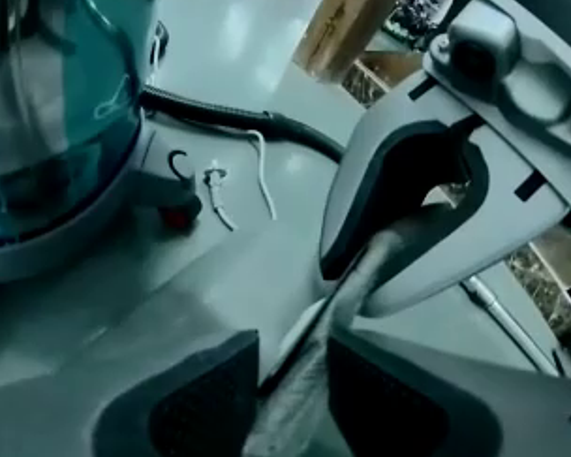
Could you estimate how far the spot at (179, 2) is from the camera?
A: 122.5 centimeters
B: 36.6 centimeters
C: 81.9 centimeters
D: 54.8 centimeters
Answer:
C: 81.9 centimeters
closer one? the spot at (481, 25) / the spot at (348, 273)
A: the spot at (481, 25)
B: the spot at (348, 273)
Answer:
A: the spot at (481, 25)
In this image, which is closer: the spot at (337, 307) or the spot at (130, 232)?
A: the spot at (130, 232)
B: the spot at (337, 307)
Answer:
B: the spot at (337, 307)
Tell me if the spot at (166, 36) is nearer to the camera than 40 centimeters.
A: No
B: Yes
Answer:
A: No
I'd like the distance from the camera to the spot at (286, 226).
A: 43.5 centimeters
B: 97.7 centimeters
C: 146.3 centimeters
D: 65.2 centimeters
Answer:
A: 43.5 centimeters
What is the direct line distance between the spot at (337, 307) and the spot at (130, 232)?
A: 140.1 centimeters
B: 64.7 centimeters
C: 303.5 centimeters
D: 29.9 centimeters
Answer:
D: 29.9 centimeters
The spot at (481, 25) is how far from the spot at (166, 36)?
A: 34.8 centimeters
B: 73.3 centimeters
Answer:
B: 73.3 centimeters
